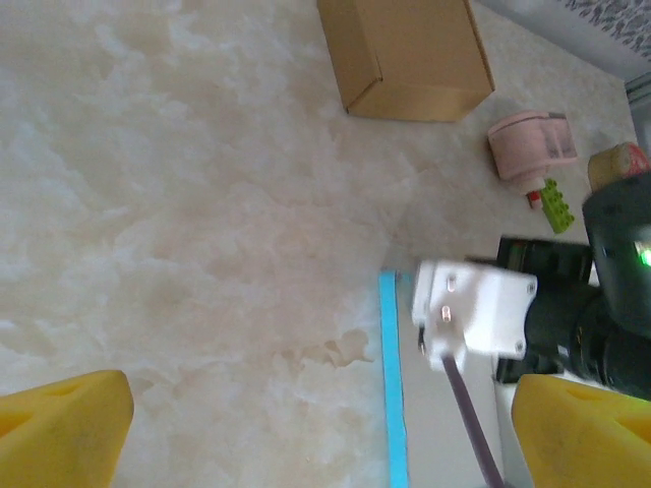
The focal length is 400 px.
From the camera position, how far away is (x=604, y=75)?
0.653 m

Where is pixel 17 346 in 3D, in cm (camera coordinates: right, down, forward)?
(-16.2, 5.3, 21.3)

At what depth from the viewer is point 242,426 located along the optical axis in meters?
0.260

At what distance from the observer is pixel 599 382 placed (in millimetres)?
224

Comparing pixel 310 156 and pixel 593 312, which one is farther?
pixel 310 156

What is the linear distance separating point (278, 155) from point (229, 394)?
7.12 inches

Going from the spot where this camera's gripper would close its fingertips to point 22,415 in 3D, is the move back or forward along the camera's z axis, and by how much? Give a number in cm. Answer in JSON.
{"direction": "back", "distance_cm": 2.3}

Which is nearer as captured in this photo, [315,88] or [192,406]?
[192,406]

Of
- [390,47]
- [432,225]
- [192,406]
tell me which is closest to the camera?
[192,406]

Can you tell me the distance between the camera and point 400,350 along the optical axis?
1.094ft

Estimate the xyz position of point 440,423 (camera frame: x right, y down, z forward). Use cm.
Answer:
(10.4, 14.9, 33.7)

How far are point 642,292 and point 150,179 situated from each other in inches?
10.87

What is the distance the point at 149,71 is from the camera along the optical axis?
0.281m

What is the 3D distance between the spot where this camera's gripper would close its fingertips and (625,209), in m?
0.156

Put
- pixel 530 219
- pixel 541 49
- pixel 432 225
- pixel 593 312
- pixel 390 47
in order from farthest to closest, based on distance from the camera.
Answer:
pixel 541 49 → pixel 530 219 → pixel 432 225 → pixel 390 47 → pixel 593 312

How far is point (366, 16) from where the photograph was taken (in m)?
0.327

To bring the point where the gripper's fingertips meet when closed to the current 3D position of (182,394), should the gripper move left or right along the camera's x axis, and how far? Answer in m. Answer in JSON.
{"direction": "left", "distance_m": 0.085}

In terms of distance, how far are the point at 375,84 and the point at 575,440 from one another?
0.986 ft

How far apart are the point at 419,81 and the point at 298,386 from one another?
0.876ft

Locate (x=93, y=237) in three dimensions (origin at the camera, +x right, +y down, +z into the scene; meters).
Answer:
(-0.137, -0.006, 0.242)

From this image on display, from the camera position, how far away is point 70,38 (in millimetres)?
260

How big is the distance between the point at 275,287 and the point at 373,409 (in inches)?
4.85

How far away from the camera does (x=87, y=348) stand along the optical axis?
22.8cm

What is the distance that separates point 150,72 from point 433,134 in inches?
10.74

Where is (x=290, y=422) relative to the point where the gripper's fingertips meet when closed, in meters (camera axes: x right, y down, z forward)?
(-0.020, 0.087, 0.182)

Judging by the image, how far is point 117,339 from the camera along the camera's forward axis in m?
0.236

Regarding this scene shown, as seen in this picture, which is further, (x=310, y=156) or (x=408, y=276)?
(x=408, y=276)
